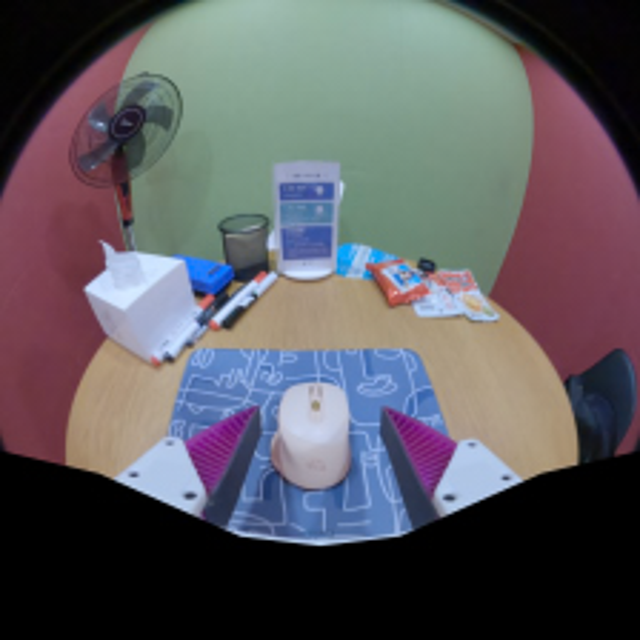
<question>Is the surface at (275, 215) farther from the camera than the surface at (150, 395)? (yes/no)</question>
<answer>Yes.</answer>
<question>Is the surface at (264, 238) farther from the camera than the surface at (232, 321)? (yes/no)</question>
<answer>Yes.</answer>
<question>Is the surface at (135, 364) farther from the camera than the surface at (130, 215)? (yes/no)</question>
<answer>No.</answer>
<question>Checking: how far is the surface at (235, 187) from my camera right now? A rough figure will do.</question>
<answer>Approx. 101 cm.</answer>
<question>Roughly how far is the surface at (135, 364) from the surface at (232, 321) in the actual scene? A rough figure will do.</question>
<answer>Approx. 16 cm.</answer>
